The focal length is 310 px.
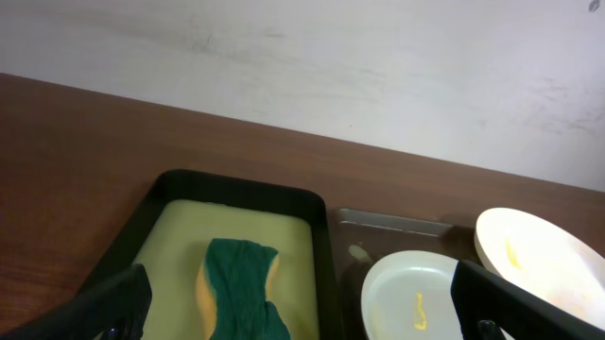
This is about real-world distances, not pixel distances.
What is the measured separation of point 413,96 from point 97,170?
54.3 centimetres

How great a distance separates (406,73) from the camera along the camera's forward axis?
576 millimetres

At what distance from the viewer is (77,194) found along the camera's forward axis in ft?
1.127

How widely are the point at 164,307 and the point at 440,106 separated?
582 mm

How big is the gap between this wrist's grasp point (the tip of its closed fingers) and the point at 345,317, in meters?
0.213

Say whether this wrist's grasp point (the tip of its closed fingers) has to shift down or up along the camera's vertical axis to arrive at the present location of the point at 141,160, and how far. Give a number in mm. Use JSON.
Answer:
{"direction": "up", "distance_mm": 49}

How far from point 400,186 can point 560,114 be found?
40.1 cm

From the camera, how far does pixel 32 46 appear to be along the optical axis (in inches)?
21.20

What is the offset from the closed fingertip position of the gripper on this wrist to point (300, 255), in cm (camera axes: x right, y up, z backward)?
(-0.2, -5.9, -23.9)

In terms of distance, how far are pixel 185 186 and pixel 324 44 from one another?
1.164ft

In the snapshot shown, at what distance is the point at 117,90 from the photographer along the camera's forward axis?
1.908 ft

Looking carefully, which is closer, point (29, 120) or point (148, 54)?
point (29, 120)

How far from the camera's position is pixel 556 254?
41.6 cm

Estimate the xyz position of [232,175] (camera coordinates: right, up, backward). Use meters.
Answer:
(-0.103, -0.006, -0.444)

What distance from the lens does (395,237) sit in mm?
398

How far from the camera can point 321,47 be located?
0.551 m

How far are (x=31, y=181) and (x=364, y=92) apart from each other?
52.1 centimetres

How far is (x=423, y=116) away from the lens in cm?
62.2

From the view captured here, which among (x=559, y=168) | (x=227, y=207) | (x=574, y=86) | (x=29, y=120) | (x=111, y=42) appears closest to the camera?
(x=227, y=207)

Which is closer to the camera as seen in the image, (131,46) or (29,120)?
(29,120)

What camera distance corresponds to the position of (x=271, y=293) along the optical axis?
284 millimetres

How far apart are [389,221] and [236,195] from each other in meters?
0.205

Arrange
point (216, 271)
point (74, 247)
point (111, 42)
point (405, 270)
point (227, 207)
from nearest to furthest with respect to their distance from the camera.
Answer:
point (216, 271), point (74, 247), point (405, 270), point (227, 207), point (111, 42)

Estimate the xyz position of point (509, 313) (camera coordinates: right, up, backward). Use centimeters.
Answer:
(4.7, -3.3, -6.9)

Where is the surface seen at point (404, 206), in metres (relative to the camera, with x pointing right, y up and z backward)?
(0.157, -0.055, -0.477)

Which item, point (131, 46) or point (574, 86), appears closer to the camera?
point (131, 46)

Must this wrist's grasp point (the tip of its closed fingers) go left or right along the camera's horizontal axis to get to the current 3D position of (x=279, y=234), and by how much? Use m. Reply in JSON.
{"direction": "left", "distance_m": 0.026}
